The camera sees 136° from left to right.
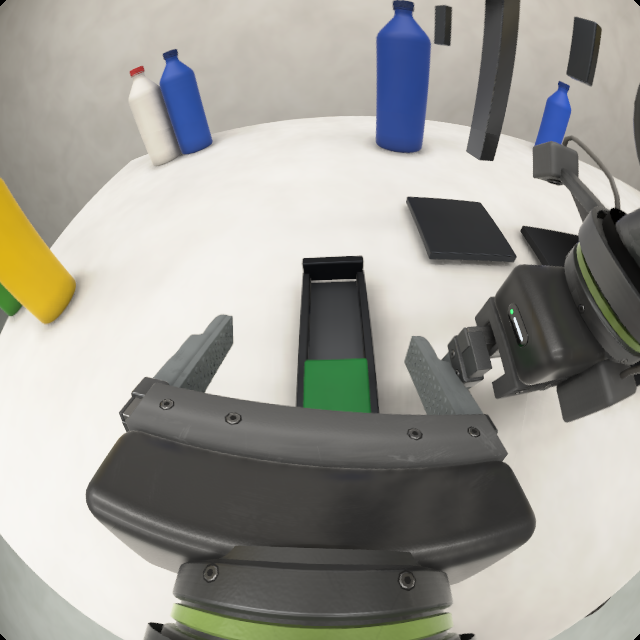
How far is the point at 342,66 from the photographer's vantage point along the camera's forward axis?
1099 mm

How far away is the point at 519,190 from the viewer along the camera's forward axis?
1.372 feet

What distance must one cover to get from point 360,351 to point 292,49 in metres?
1.78

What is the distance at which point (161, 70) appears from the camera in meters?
0.98

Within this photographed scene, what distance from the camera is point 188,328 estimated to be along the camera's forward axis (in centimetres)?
27.6

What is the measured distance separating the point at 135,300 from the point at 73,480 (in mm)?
249

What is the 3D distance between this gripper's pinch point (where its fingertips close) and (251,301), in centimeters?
15.1

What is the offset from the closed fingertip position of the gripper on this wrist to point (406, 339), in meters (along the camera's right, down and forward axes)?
(0.082, 0.006, 0.086)

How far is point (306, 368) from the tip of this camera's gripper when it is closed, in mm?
31

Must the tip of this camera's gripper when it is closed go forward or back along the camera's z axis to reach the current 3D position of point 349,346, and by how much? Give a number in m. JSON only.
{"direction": "forward", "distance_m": 0.073}

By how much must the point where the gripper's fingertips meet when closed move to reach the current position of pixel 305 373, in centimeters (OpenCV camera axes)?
(-1.1, 2.4, 1.8)

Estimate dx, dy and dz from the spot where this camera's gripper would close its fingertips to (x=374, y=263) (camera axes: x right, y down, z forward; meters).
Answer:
(0.063, -0.079, 0.145)

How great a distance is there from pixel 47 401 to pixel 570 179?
0.56 meters

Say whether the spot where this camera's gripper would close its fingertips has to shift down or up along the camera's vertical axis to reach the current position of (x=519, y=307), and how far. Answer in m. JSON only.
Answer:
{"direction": "up", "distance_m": 0.017}

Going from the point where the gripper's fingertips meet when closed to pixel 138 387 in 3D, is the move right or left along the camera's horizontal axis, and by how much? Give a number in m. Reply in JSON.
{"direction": "left", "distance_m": 0.068}

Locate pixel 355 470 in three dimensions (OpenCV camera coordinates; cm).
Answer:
(0.8, 3.5, 5.6)

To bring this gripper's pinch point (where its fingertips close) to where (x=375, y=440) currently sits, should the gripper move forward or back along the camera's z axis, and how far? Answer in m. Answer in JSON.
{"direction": "back", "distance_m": 0.098}

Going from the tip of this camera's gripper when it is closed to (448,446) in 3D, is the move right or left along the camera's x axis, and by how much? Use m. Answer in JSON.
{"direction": "right", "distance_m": 0.035}

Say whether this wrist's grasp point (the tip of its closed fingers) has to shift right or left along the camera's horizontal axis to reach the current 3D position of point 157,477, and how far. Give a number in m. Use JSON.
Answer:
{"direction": "left", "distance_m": 0.036}

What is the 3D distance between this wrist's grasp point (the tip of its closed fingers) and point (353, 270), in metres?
0.12
